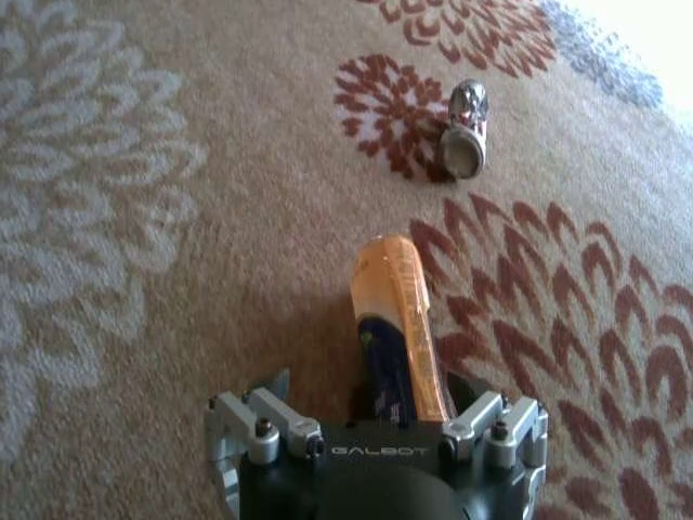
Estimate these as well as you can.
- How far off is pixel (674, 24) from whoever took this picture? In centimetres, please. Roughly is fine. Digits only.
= 109
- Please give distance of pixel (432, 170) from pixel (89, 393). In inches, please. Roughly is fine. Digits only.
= 15
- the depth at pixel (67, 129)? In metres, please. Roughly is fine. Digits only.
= 0.34
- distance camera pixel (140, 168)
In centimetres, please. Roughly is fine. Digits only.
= 34
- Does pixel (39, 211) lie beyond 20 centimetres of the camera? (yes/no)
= yes
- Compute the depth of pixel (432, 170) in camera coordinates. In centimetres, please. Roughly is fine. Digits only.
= 45
